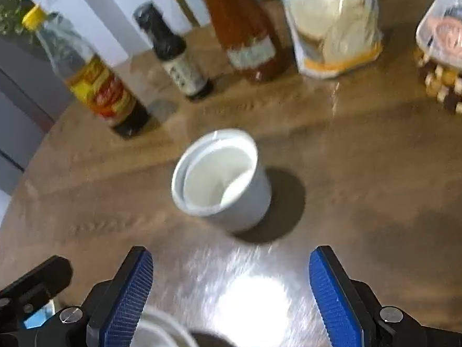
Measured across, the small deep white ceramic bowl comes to 3.8 inches.
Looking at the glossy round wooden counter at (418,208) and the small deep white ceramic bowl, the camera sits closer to the glossy round wooden counter.
